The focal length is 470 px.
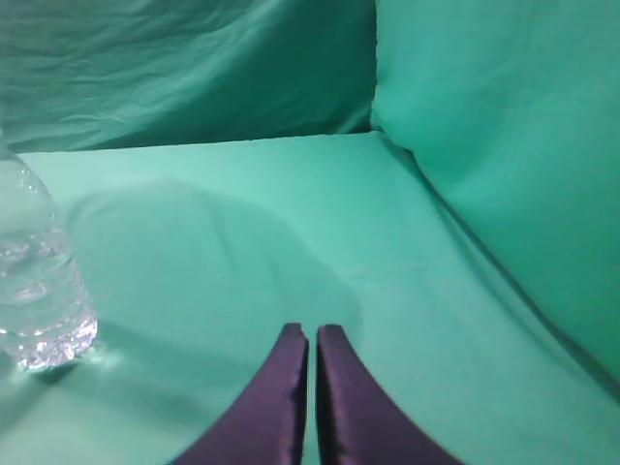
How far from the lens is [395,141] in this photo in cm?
61.8

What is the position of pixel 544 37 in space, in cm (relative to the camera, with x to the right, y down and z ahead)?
(15.1, -11.6, 31.1)

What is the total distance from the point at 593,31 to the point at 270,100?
1.625ft

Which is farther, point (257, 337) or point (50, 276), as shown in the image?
point (257, 337)

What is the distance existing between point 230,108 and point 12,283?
0.46 m

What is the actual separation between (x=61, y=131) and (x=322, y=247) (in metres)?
0.48

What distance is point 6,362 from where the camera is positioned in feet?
1.10

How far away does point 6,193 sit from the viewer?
0.28 meters

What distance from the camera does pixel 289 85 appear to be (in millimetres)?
702

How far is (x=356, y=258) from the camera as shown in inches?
16.87

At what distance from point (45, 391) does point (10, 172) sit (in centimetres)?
14.3

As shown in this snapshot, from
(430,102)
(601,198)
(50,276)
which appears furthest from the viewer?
(430,102)

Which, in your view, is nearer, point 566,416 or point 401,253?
point 566,416

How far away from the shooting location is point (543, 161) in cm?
32.9

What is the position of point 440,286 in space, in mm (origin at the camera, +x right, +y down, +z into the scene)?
(105, 57, 390)

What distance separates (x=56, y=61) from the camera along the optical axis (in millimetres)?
660

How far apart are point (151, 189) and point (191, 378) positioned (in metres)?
0.30

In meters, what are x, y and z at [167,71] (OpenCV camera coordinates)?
(-0.205, -0.205, 0.676)

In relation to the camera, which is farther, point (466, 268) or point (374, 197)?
point (374, 197)

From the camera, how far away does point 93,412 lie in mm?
297

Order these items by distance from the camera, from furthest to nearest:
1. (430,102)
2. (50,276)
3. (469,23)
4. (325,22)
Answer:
(325,22) → (430,102) → (469,23) → (50,276)

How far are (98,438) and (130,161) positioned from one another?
0.43 meters

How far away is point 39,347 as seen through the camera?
338 mm
